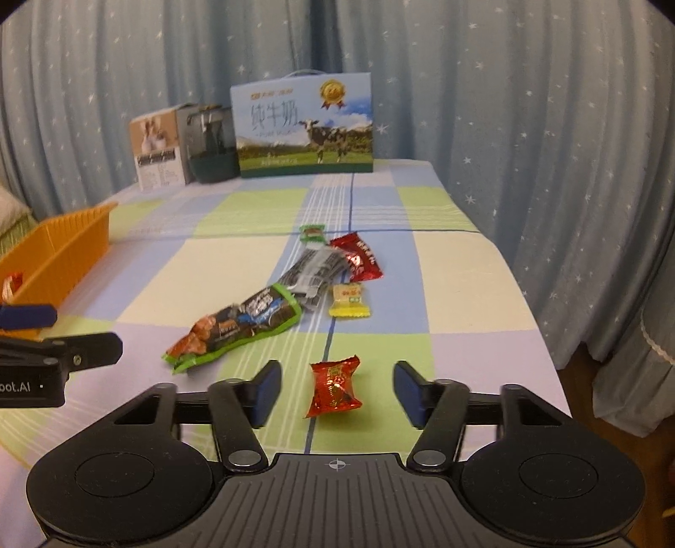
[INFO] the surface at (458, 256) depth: 0.318 metres
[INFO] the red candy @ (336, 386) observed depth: 0.176 metres
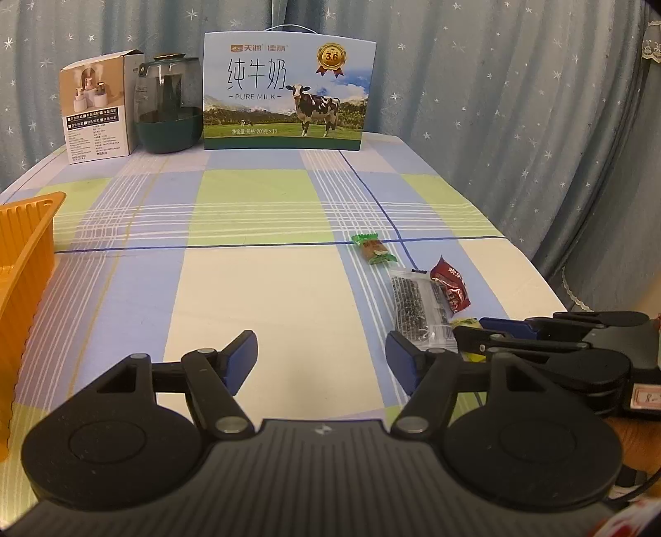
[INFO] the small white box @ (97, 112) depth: 0.364 metres
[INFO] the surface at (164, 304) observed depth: 0.218 metres
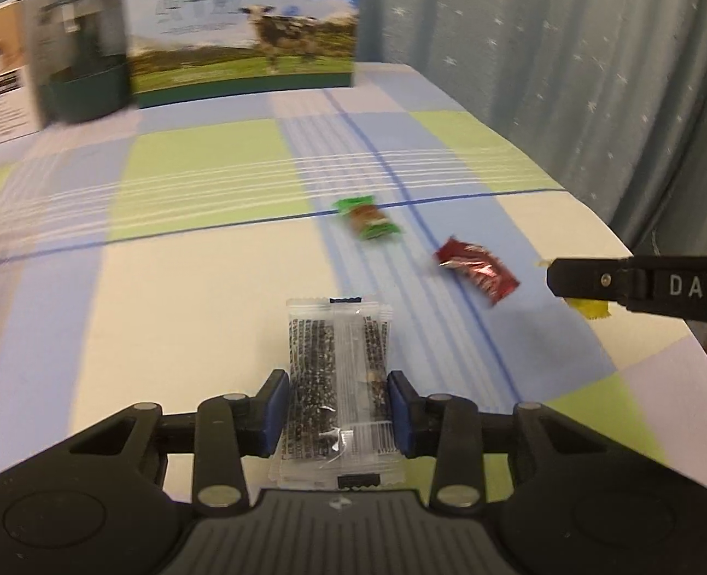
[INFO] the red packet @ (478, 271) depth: 0.230 metres
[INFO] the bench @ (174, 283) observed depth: 0.220 metres
